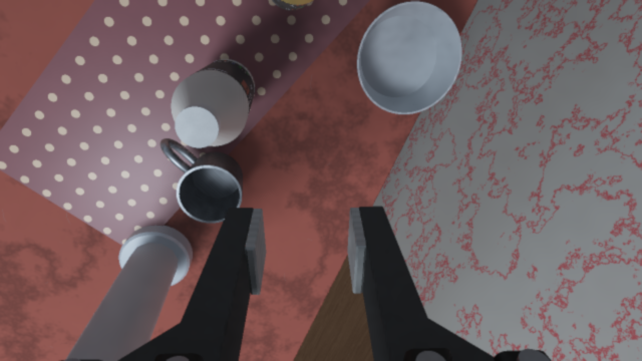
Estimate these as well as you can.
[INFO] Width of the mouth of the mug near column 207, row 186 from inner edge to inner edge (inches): 2.7
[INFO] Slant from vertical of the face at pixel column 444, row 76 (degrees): 15
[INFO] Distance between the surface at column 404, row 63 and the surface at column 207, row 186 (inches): 11.5
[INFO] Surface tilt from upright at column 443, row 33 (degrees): 15
